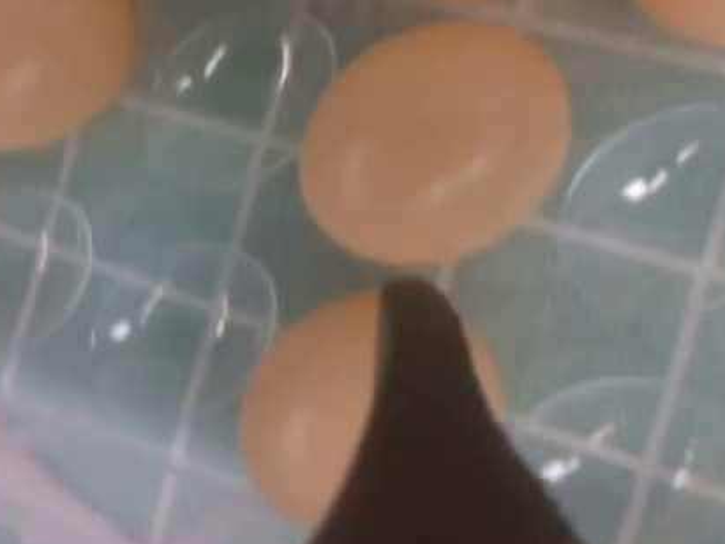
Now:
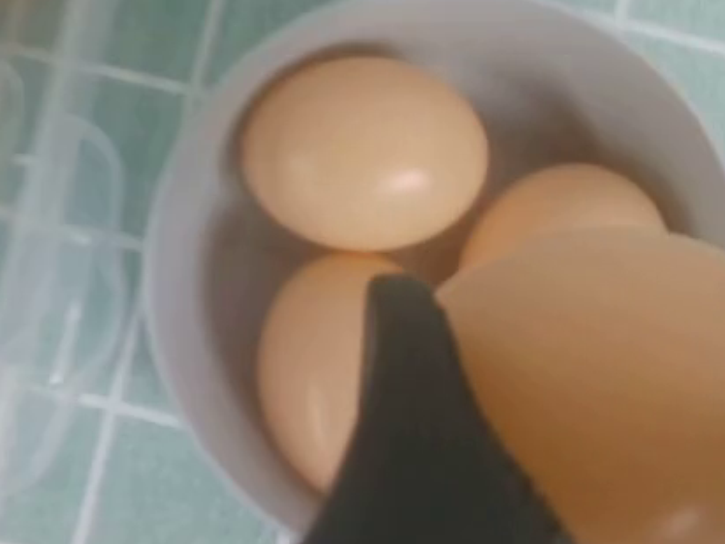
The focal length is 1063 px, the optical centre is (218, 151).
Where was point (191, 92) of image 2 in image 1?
out of view
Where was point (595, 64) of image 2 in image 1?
out of view
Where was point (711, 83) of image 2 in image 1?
out of view
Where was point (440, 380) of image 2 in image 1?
on the gripper
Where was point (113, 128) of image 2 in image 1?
out of view
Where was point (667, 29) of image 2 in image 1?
out of view
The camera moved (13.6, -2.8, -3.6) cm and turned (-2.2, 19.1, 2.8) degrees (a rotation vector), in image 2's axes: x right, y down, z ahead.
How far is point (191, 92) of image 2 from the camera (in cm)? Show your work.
Match in image 1: out of view, so can't triangulate
Estimated depth: about 26.8 cm
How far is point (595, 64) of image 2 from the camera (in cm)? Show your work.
Match in image 1: out of view, so can't triangulate
Estimated depth: about 22.4 cm
